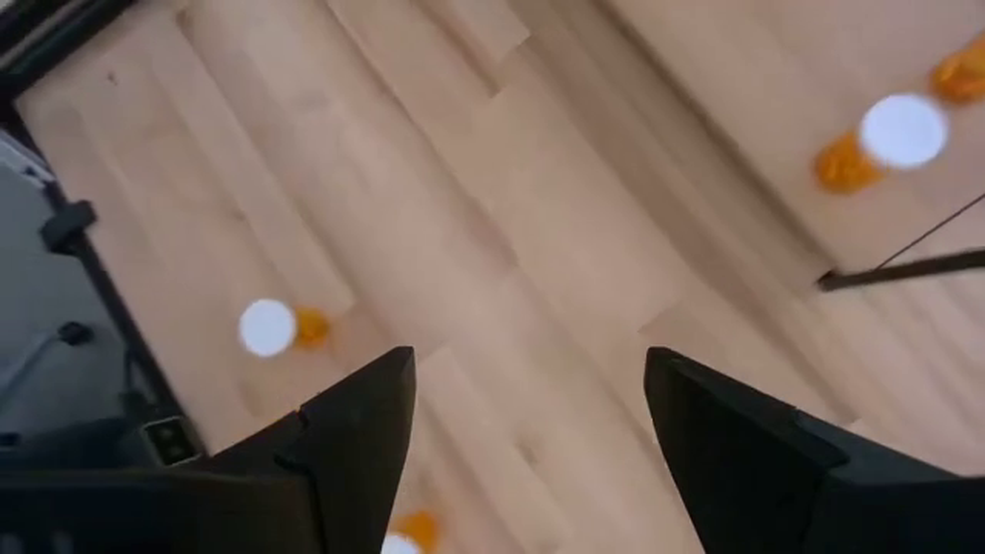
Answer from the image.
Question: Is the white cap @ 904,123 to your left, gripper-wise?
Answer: No

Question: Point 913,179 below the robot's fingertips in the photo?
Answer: No.

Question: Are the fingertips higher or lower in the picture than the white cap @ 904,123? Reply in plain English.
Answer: In the picture, the fingertips appear lower than the white cap @ 904,123.

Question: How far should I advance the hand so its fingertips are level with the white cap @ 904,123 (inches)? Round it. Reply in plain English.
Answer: That'd be 8 in.

